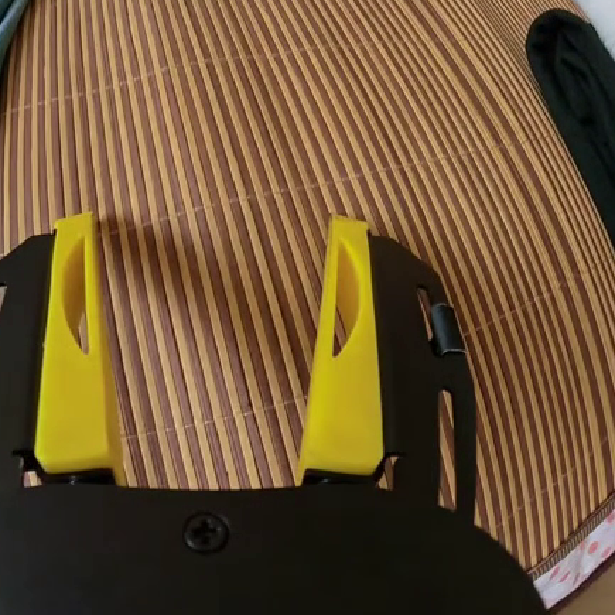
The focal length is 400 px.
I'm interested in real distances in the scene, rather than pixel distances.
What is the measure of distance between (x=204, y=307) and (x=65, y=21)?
0.621ft

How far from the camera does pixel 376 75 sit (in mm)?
189

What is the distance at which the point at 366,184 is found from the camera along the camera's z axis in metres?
0.176

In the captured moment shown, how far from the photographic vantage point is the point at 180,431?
145mm

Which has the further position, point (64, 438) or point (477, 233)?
point (477, 233)

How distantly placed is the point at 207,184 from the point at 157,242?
3.4cm

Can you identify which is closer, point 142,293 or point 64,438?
point 64,438

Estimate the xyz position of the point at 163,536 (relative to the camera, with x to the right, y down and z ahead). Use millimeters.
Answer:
(-18, 32, 48)

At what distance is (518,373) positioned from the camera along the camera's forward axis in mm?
177

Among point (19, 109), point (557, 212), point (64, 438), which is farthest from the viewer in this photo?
point (557, 212)

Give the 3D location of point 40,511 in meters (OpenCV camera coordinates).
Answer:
(-0.036, 0.032, 0.045)

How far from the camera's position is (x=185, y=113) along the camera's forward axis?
0.165 meters

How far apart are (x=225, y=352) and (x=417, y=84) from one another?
0.559 ft

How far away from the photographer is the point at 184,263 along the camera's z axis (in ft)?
0.508

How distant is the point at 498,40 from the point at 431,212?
15.2cm

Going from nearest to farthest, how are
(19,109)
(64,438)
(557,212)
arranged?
(64,438)
(19,109)
(557,212)

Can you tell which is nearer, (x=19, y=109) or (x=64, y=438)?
(x=64, y=438)

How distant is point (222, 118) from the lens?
0.552ft

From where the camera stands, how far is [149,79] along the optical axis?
0.537 ft

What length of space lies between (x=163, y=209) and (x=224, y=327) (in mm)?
56

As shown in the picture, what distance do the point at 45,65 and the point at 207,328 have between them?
0.551ft

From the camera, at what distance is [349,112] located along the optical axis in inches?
7.15

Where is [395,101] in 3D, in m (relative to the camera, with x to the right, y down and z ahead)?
(0.050, -0.103, 0.188)
